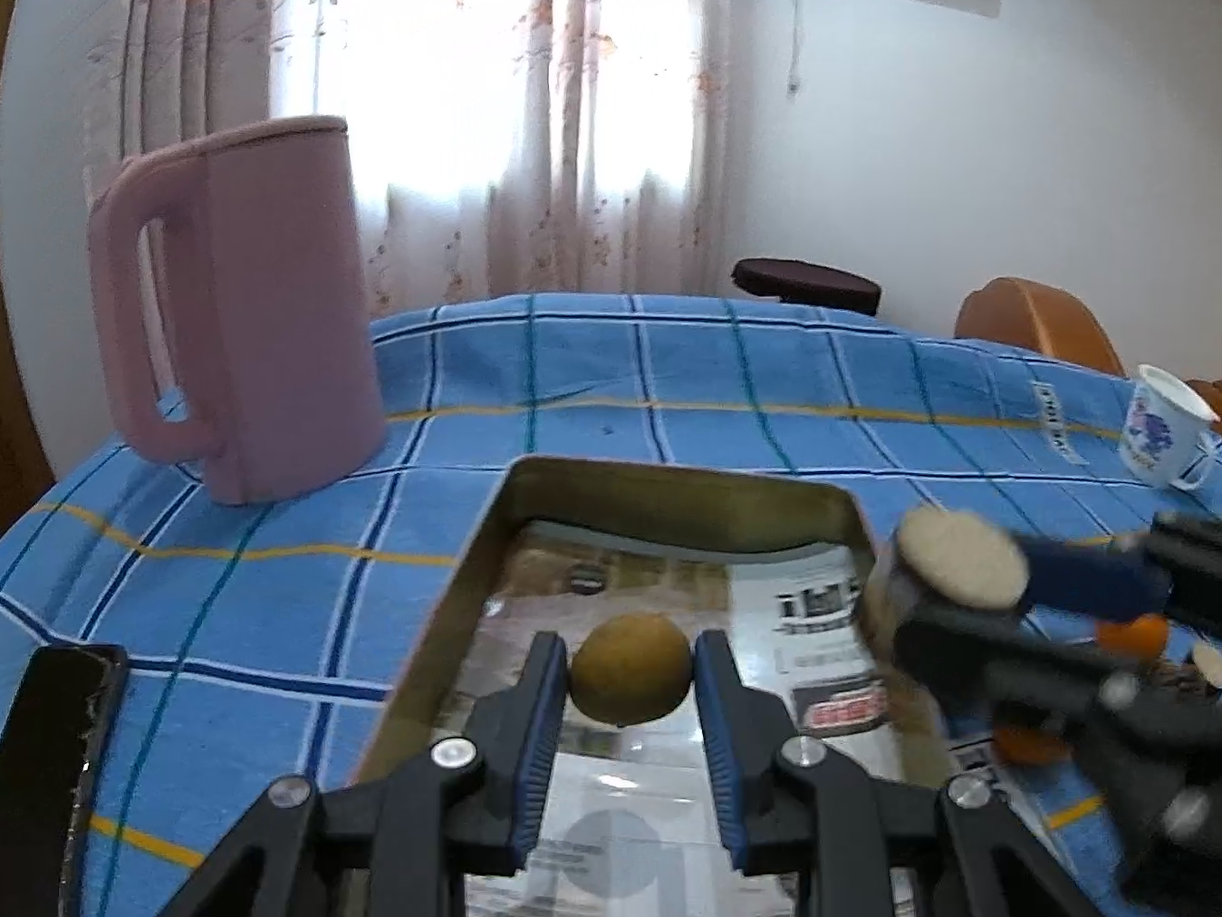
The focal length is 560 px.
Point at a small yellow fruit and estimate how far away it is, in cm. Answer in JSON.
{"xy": [632, 667], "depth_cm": 11.3}
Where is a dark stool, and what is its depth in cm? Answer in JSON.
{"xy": [803, 283], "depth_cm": 189.1}
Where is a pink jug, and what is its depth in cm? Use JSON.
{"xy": [260, 271], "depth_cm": 22.2}
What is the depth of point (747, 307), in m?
0.420
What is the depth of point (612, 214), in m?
1.606
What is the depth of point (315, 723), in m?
0.163
